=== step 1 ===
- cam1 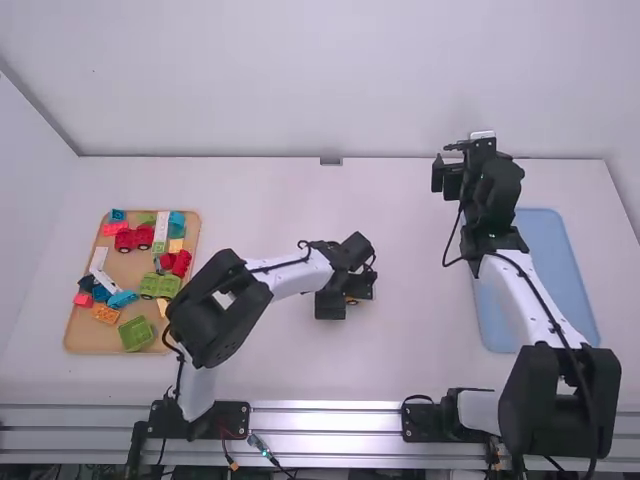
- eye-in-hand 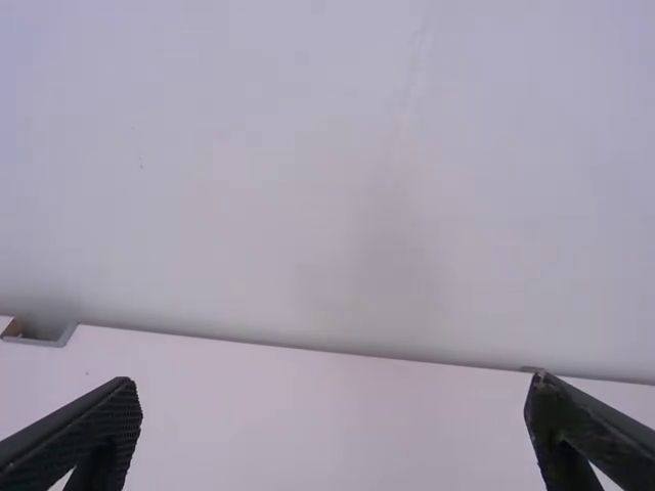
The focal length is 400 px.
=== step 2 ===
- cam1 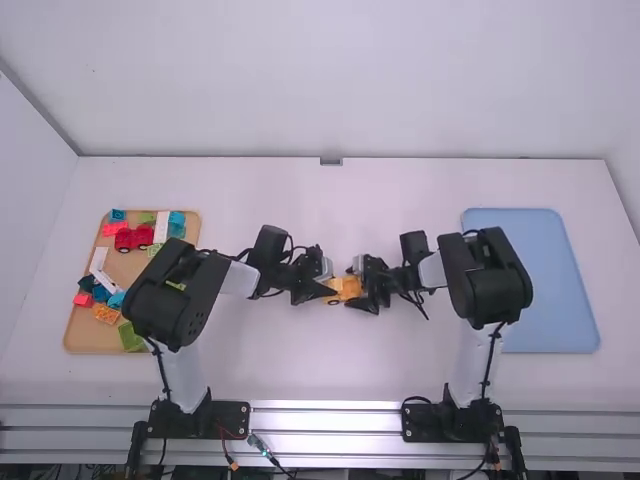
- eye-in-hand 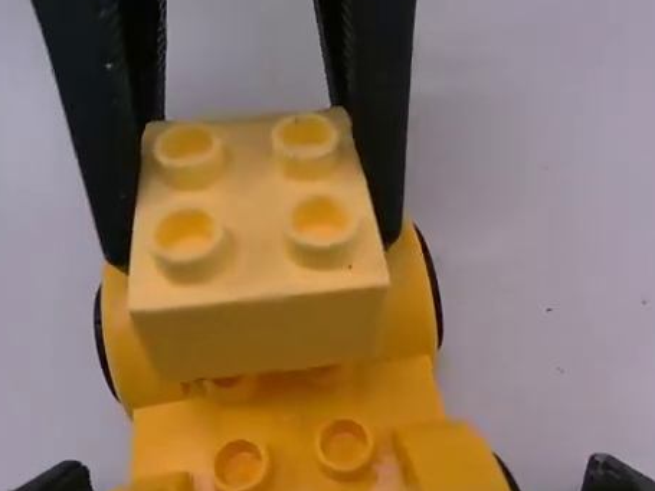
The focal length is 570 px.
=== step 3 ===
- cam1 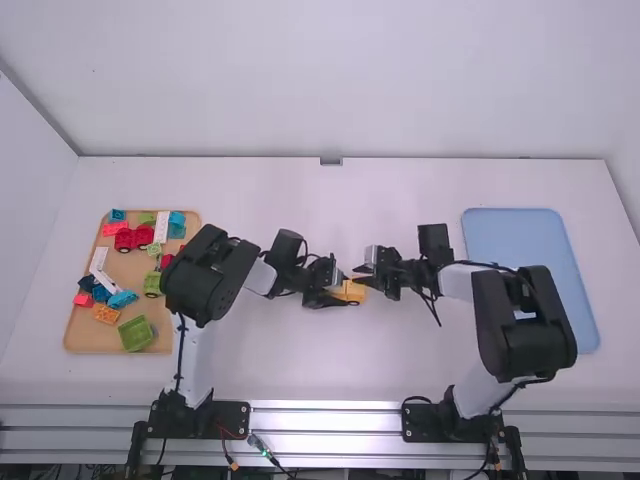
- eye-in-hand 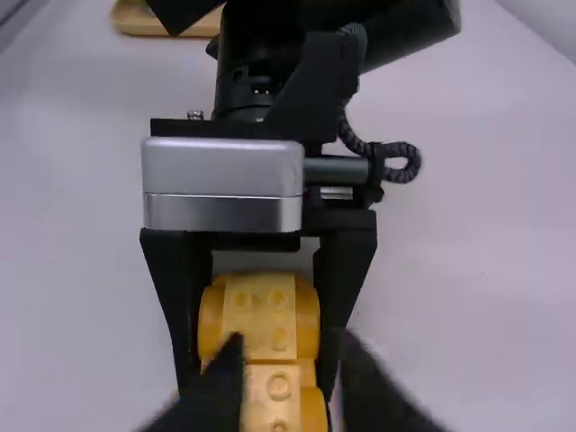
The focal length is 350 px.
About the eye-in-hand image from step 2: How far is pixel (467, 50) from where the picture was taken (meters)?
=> 0.193 m
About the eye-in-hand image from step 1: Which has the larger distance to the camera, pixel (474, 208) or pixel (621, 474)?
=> pixel (474, 208)
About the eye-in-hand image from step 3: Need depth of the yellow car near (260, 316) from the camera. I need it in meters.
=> 0.152 m
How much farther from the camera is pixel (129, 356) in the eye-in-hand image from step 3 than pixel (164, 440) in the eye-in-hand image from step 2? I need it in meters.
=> 0.089 m
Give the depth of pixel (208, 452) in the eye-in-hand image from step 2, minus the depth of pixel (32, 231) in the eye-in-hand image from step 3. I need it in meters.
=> -0.135 m
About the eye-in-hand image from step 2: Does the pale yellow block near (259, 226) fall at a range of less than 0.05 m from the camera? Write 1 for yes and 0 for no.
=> 0
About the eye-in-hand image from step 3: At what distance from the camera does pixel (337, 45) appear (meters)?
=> 0.128 m
